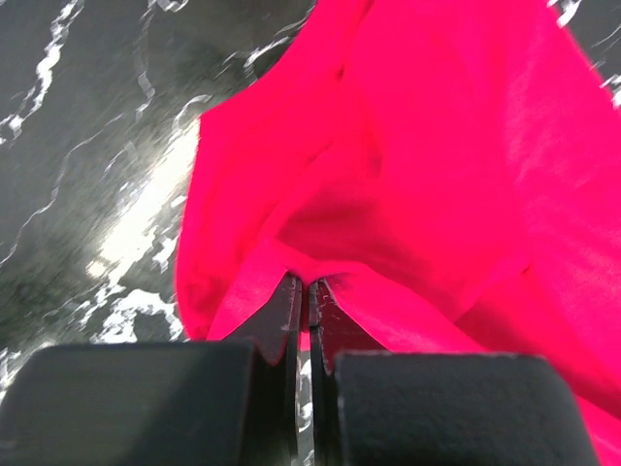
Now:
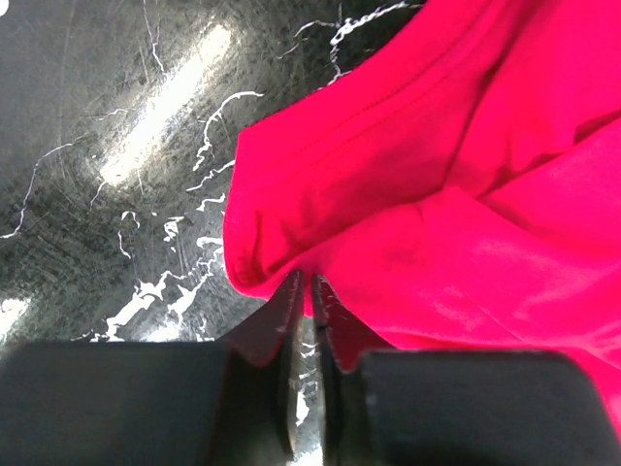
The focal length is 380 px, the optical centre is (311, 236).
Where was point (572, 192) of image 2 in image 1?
[409, 137]
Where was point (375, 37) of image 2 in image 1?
[272, 59]
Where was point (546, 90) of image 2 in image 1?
[374, 76]
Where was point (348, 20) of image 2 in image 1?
[257, 49]
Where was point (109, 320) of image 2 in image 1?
[112, 272]
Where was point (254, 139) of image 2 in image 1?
[206, 125]
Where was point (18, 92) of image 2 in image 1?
[59, 110]
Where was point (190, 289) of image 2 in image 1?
[171, 240]
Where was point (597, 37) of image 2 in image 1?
[394, 45]
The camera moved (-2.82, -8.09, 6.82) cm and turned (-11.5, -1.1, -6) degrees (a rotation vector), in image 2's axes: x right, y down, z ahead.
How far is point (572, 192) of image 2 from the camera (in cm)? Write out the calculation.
Match in image 1: (409, 137)
Lens distortion: small
Without the rotation = (409, 137) rotated by (11.5, 1.1, 6) degrees = (439, 62)
Disparity in x = 439 - 572 = -133 px
Pixels from centre = 439 - 311 = 128 px
Depth = (focal length × move right - pixels from centre × move ahead) / disparity = (380 × (-2.82) - 128 × 6.82) / (-133) = (-1071.6 - 872.96) / (-133) = -1944.56 / (-133) = 14.6 cm
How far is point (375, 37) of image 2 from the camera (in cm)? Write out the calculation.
Match in image 1: (272, 59)
Lens distortion: small
Without the rotation = (272, 59) rotated by (11.5, 1.1, 6) degrees = (300, -48)
Disparity in y = -48 - 37 = -85 px
Pixels from centre = -48 - 236 = -284 px
Depth = (focal length × move down - pixels from centre × move ahead) / disparity = (380 × (-8.09) - (-284) × 6.82) / (-85) = (-3074.2 - (-1936.88)) / (-85) = -1137.32 / (-85) = 13.4 cm
